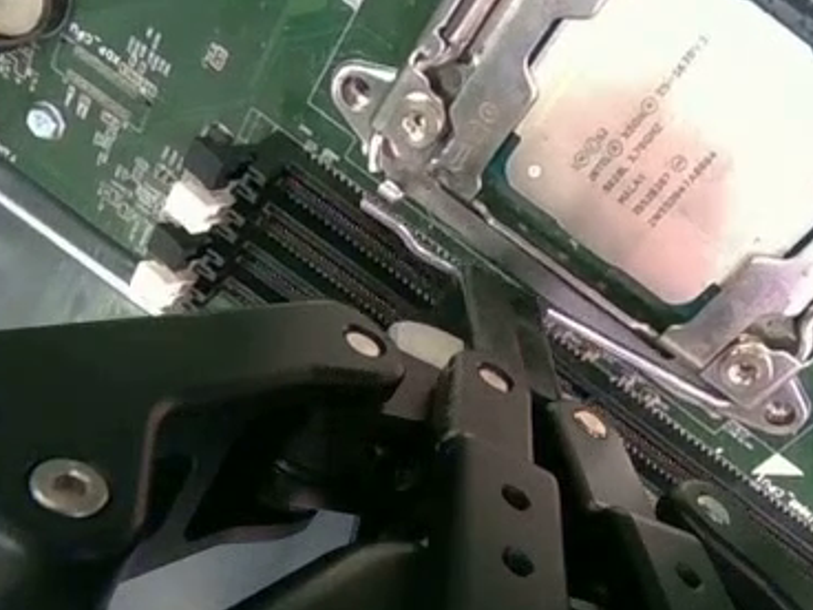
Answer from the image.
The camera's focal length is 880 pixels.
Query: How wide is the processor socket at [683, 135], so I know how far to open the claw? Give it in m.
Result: About 0.049 meters, judging by the image.
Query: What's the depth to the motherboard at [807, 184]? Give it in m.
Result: I'd say 0.130 meters.
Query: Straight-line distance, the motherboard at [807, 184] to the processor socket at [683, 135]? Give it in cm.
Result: My estimate is 2.0 centimeters.
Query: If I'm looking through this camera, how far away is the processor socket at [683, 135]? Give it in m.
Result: The depth is 0.131 meters.
